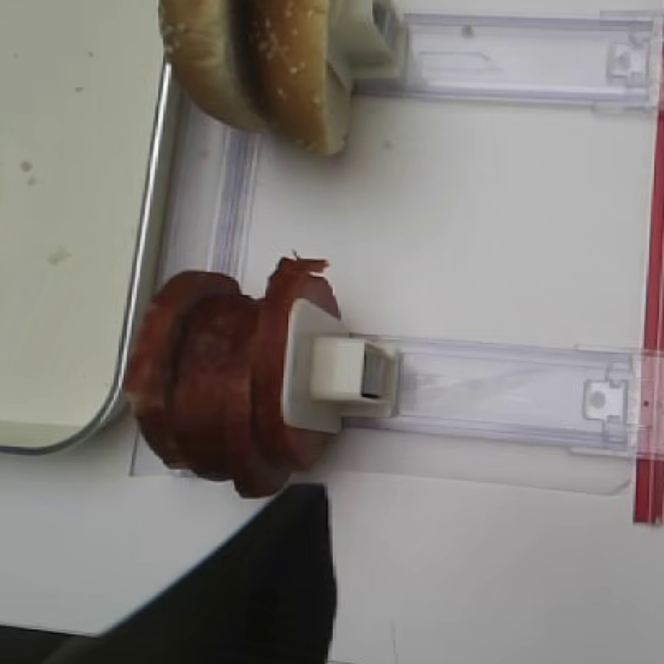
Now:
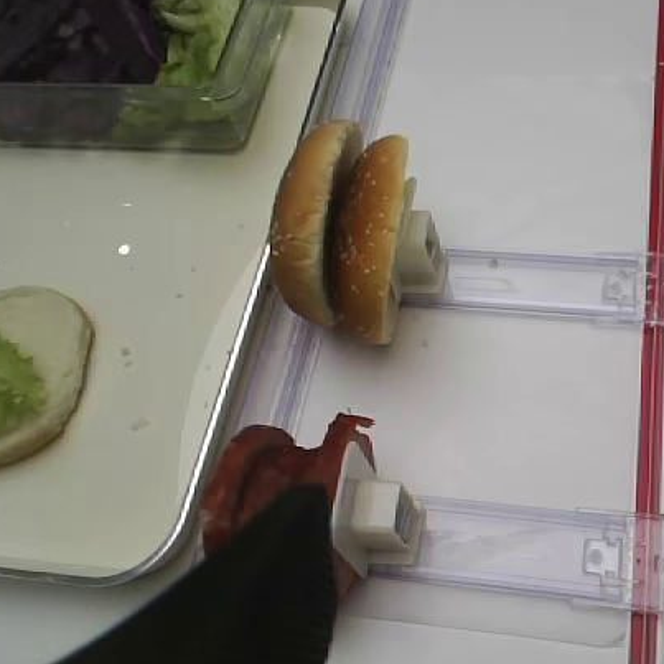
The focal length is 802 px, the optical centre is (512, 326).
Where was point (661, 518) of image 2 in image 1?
out of view
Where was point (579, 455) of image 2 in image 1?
[578, 281]
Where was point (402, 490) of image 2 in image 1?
[368, 346]
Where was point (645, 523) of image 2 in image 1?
[654, 361]
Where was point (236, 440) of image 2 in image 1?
[158, 301]
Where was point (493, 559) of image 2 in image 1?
[482, 404]
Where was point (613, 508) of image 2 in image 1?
[617, 344]
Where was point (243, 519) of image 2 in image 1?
[180, 396]
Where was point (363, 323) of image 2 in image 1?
[301, 136]
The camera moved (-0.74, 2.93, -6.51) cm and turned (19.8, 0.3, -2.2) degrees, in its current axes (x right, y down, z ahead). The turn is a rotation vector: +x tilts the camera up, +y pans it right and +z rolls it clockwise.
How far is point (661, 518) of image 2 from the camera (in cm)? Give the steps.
Same point in image 1: out of view, so can't triangulate
Estimated depth ≈ 33.1 cm
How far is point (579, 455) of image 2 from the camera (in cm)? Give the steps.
Same point in image 1: (578, 281)
Lens distortion: small
With the camera's turn undone = (578, 281) rotated by (-19.8, -0.3, 2.2) degrees = (573, 567)
Shift in y = 567 - 455 = 112 px
Pixels from centre = 567 - 326 = 241 px
Depth = (focal length * move down - pixels from centre * move ahead) / shift = (802 * 2.93 - 241 * (-6.51)) / 112 = (2349.86 - (-1568.91)) / 112 = 3918.77 / 112 = 35.0 cm
